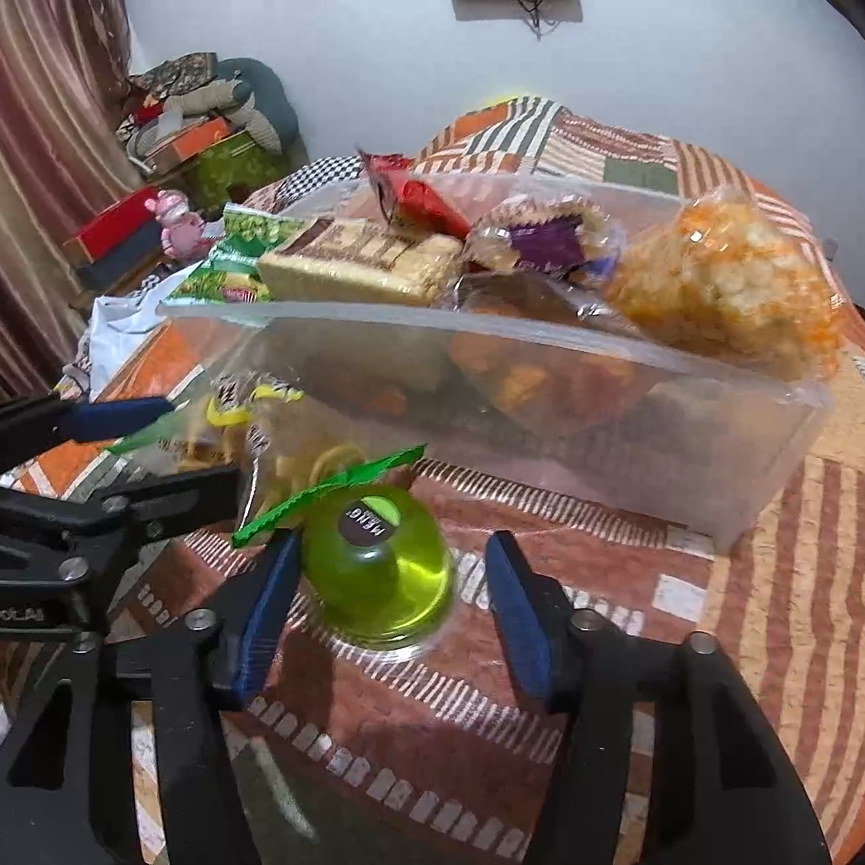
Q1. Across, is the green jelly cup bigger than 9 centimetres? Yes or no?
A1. no

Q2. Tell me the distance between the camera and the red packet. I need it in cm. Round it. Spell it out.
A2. thirteen centimetres

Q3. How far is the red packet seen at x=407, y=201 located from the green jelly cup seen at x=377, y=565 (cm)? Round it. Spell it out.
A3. twelve centimetres

